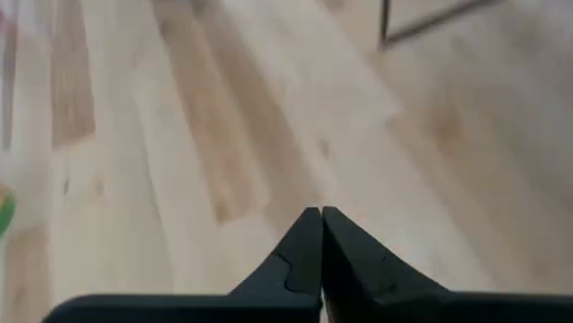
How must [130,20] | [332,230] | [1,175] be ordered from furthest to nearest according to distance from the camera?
[130,20], [1,175], [332,230]

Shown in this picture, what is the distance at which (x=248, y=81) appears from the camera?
0.342 metres

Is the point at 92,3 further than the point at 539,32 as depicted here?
Yes

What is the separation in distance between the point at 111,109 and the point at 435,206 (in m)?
0.318

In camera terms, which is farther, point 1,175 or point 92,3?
point 92,3

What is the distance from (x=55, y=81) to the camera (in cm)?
40.5

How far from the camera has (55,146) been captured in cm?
35.3

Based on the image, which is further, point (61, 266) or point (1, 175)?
point (1, 175)

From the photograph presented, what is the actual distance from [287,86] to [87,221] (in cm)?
21.0

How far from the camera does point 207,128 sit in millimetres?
322

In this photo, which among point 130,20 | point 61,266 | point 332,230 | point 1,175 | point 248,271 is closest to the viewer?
point 332,230

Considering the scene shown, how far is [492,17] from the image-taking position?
31.9cm

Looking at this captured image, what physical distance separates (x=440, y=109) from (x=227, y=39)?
22.8 cm

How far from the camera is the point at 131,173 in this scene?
1.031 feet

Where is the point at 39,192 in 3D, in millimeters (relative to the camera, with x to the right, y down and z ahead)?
(-232, 29, 326)

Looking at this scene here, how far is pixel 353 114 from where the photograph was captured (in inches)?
11.71

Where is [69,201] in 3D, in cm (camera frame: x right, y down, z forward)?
(-19.4, 3.6, 31.3)

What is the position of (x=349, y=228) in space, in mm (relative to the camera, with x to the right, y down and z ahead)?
(16, 17, 88)

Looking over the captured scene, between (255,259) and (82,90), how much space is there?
285 millimetres

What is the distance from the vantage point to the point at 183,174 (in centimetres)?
30.3

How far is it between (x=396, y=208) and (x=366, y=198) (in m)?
0.022

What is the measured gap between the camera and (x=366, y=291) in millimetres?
61

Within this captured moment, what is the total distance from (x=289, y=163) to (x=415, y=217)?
4.07 inches
